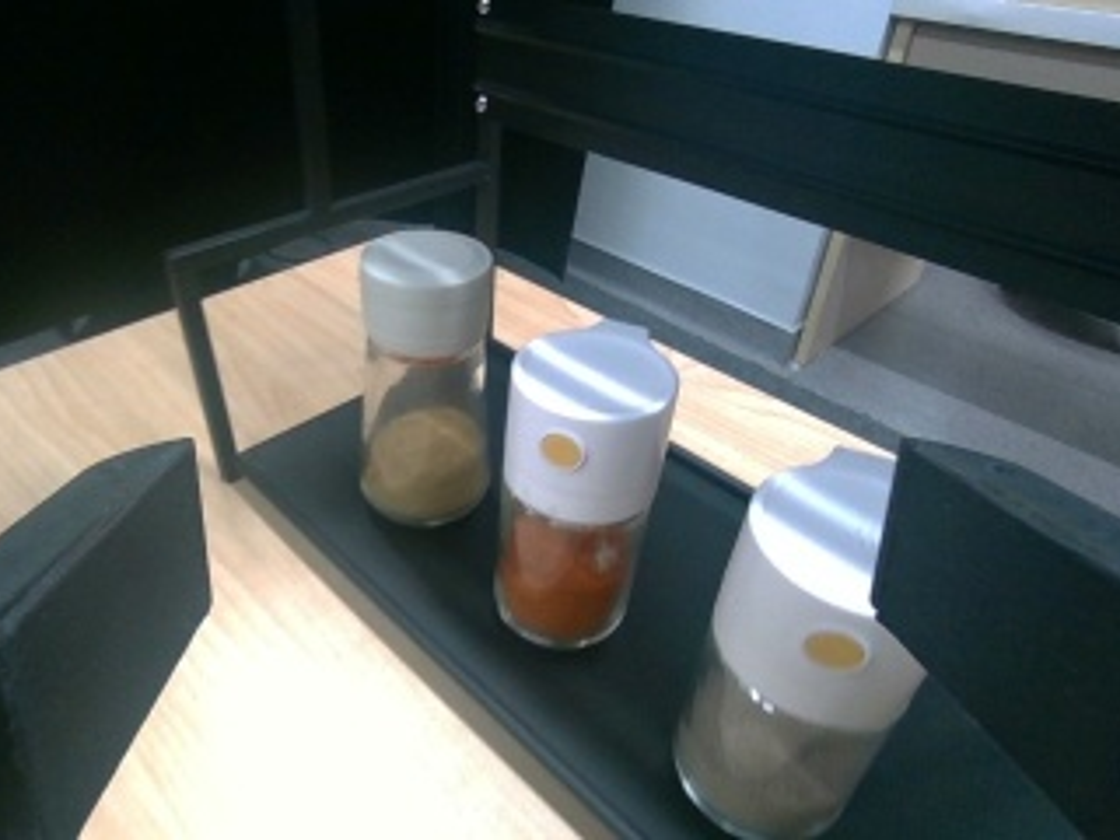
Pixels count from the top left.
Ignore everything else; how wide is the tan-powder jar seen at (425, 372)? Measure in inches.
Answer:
2.3 in
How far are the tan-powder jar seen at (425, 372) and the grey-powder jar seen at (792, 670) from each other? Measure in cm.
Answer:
20.0 cm
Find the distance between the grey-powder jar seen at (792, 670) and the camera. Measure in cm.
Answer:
21.4 cm
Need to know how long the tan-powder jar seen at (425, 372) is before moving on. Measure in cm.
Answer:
14.6 cm
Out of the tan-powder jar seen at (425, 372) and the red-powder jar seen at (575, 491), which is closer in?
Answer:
the red-powder jar
